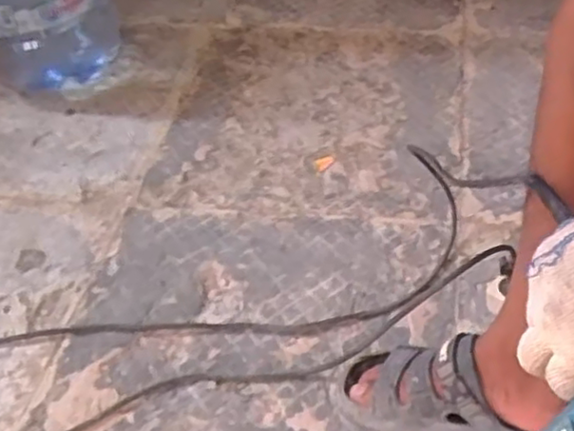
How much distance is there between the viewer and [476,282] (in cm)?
88.8

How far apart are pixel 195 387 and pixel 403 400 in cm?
26.3

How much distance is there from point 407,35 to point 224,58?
0.364m

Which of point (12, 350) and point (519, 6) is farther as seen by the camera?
point (519, 6)

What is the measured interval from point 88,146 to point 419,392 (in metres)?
0.731

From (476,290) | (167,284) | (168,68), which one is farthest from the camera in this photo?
(168,68)

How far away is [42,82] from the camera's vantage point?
127.1 centimetres

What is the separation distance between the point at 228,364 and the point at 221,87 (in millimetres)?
563

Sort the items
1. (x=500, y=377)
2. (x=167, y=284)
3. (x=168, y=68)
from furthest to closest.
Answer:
1. (x=168, y=68)
2. (x=167, y=284)
3. (x=500, y=377)

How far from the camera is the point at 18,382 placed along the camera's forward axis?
2.955ft

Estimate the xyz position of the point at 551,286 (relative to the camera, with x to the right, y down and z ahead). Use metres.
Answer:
(0.173, 0.047, 0.415)

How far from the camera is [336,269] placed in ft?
3.065

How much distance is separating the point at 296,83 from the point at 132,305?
505mm

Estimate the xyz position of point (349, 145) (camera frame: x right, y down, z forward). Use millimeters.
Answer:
(106, -119, 1102)

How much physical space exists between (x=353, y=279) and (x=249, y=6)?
757 mm

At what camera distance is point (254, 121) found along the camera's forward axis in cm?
116.4

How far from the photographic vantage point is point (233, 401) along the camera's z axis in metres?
0.832

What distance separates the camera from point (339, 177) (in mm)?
1057

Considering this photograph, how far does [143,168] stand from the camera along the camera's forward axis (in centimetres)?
112.7

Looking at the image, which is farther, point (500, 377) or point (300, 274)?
point (300, 274)

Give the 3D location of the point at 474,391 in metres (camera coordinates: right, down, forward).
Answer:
(0.196, 0.181, 0.684)

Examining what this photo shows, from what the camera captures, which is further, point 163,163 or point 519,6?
point 519,6

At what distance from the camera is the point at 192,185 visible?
3.569 feet
